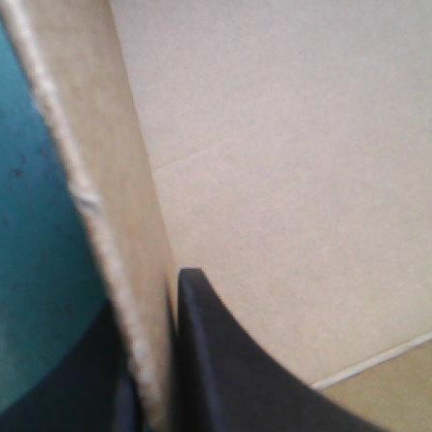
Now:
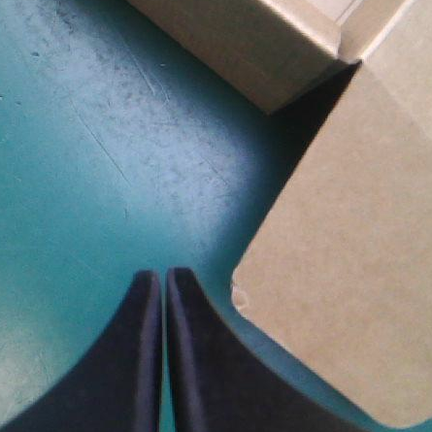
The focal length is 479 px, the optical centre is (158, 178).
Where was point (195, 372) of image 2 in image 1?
on the gripper
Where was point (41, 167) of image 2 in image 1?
out of view
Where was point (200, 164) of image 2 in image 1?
out of view
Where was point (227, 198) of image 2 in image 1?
out of view
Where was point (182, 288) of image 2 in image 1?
on the gripper
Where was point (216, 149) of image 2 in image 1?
out of view
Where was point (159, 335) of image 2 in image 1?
on the gripper
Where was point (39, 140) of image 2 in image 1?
out of view
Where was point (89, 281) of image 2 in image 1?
out of view
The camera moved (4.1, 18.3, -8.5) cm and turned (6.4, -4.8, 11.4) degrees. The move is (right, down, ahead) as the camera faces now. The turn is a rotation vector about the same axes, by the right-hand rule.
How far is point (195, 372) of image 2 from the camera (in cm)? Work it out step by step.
Same point in image 1: it moves with the camera, so can't triangulate
Depth by eye ≈ 7.4 cm
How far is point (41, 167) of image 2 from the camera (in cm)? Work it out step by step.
Same point in image 1: out of view, so can't triangulate
Depth by eye ≈ 25.7 cm
